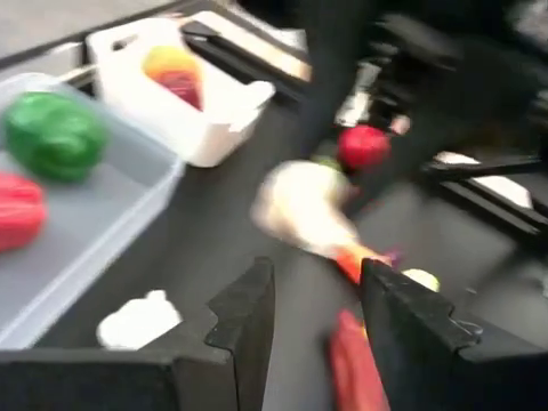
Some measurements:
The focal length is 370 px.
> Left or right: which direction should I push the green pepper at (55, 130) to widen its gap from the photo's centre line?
Left.
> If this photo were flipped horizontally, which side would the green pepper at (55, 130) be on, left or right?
Right.
